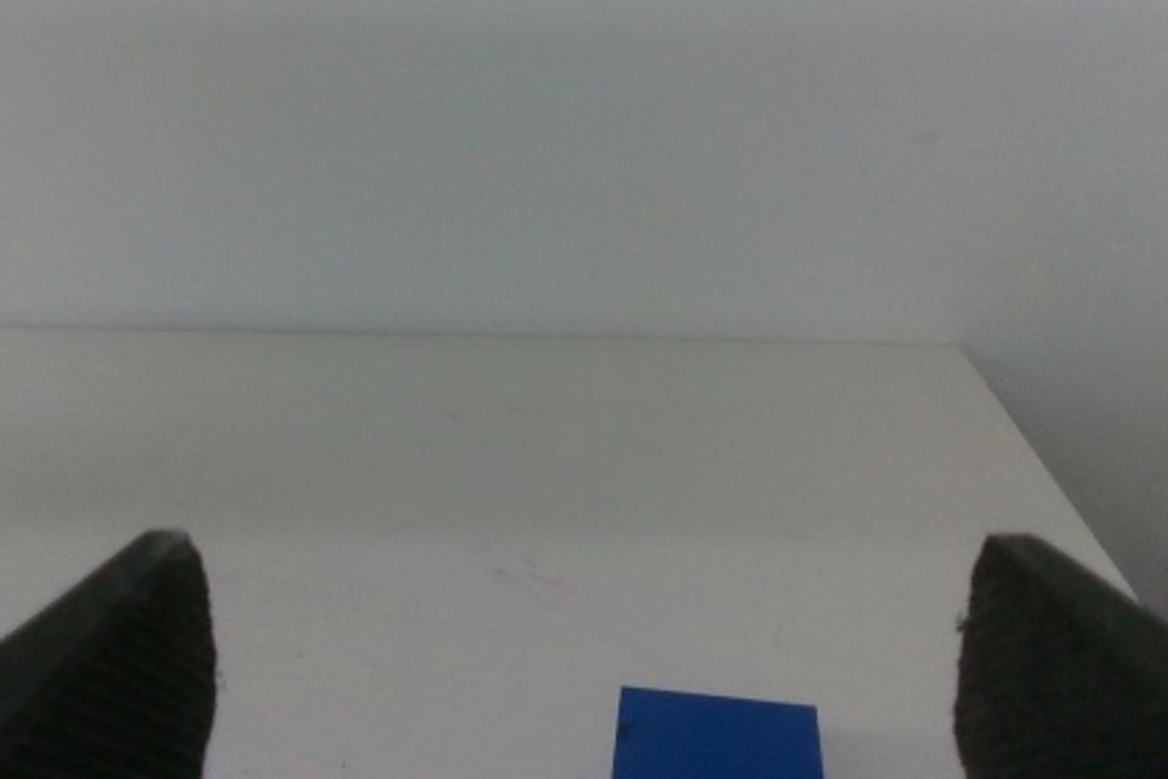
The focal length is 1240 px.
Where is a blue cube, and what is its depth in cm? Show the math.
Pixel: (722, 733)
Endpoints: (617, 732), (818, 732)
Apparent size = 818 - 617 = 201 px
Actual size ≈ 5.2 cm
Depth = focal length × actual size / apparent size = 1240 × 5.2 / 201 = 32.1 cm
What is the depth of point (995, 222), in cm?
63.5
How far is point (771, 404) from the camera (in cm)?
59.1
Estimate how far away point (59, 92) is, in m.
0.64
